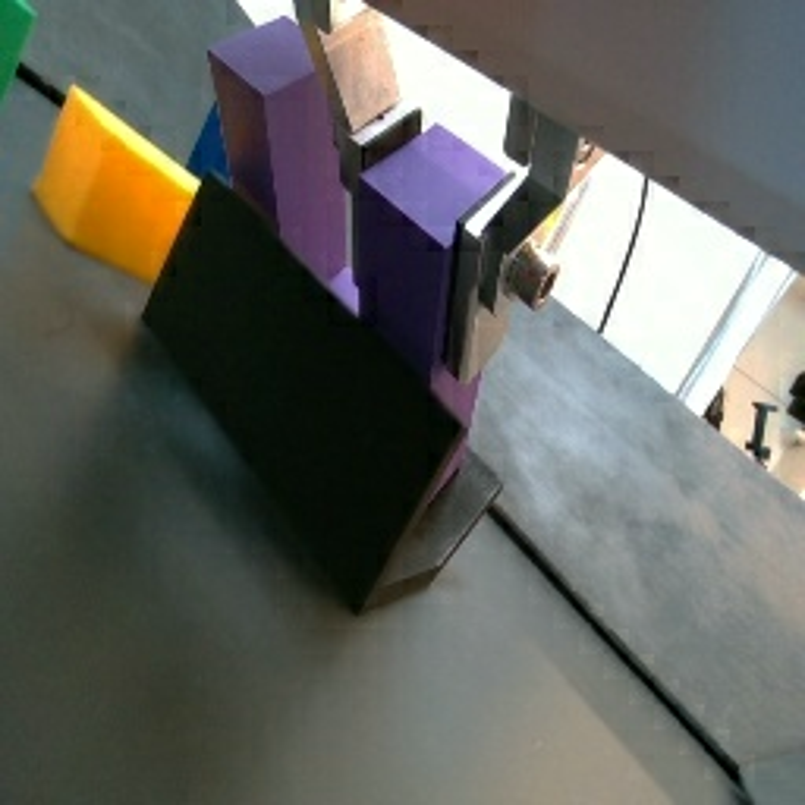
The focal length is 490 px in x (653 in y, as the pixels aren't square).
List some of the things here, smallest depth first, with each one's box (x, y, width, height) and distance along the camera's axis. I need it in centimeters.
1. black block holder: [145, 176, 355, 437]; 14.2 cm
2. yellow block: [35, 85, 163, 198]; 18.4 cm
3. blue block: [186, 104, 44, 78]; 40.1 cm

